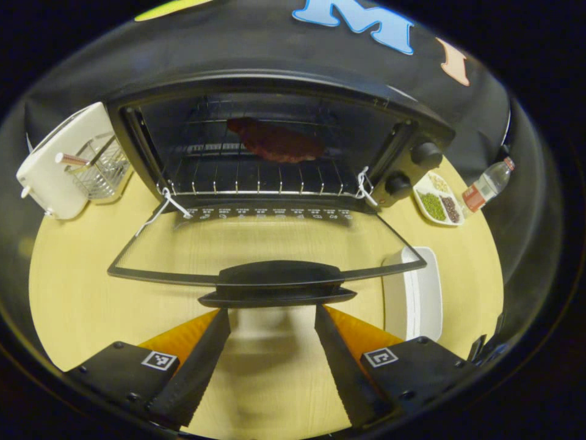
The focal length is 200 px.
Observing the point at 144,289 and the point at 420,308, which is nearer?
the point at 144,289

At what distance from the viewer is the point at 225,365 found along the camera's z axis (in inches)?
5.42

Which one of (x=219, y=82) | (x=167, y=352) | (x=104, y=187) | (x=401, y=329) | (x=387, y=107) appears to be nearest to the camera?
(x=167, y=352)

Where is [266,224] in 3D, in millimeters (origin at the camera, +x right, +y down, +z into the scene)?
(-32, 6, 235)

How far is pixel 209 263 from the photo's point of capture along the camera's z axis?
19.5cm

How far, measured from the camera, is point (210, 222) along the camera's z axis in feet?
0.731

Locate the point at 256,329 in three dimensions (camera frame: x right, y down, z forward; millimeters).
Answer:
(-34, 126, 168)

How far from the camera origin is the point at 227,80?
0.093 metres

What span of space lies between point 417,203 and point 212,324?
37.1cm

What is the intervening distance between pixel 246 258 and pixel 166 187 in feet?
0.435

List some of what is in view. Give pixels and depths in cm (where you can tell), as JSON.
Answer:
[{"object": "door handle", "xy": [276, 283]}, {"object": "glass door", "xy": [267, 244]}, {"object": "table", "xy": [71, 293]}, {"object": "wire rack", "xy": [242, 177]}, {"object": "food", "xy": [276, 142]}, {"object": "electric oven", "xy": [414, 137], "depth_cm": 14.8}]

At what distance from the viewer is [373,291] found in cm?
21.1

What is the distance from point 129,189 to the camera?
0.746 feet

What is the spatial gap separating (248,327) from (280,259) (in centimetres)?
9.2

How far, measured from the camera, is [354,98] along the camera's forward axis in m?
0.116

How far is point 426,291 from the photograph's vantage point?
7.79 inches

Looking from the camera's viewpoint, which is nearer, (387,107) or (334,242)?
(387,107)

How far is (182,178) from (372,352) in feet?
0.856
